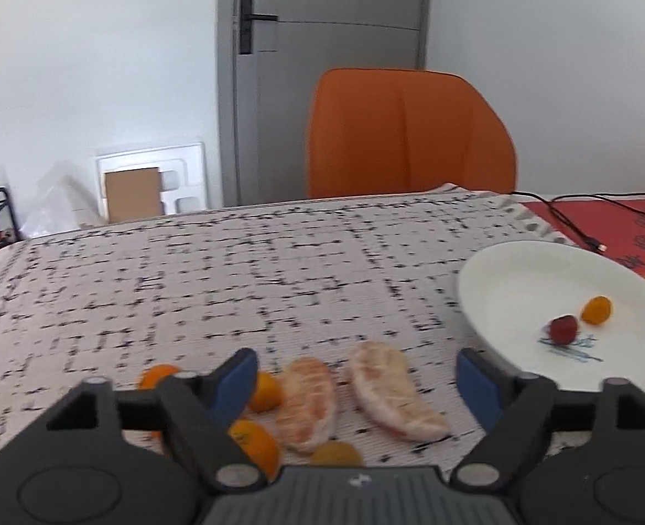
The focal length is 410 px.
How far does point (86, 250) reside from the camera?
406 millimetres

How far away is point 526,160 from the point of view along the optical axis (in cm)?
112.8

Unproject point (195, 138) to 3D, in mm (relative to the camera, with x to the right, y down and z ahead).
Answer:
(-524, -497, 1559)

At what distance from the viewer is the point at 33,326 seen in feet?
0.955

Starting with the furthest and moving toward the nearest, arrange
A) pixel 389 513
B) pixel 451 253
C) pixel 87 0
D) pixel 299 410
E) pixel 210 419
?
pixel 87 0 > pixel 451 253 > pixel 299 410 > pixel 210 419 > pixel 389 513

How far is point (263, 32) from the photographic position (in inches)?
55.50

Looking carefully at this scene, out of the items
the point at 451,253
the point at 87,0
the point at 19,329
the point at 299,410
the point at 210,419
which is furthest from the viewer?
the point at 87,0

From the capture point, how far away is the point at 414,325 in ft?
1.007

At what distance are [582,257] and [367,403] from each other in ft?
0.849

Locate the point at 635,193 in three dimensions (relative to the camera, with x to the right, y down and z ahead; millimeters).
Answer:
(668, -149, 683)

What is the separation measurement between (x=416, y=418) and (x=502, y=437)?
0.156 meters

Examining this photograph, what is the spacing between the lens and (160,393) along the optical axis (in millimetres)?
92

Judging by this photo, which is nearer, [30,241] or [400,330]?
[400,330]

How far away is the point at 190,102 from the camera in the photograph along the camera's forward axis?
58.46 inches

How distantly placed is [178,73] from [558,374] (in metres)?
1.603

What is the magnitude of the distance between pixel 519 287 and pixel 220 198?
1.525 metres

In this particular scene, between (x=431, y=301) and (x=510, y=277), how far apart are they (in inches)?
2.94

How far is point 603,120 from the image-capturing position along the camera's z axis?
0.803 meters

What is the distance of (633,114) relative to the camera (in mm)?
707

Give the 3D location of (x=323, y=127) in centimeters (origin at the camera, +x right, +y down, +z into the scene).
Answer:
(-0.1, -22.9, 67.3)

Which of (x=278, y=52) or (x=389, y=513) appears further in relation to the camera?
(x=278, y=52)

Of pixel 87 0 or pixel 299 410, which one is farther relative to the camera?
pixel 87 0

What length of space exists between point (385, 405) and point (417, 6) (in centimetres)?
177.4
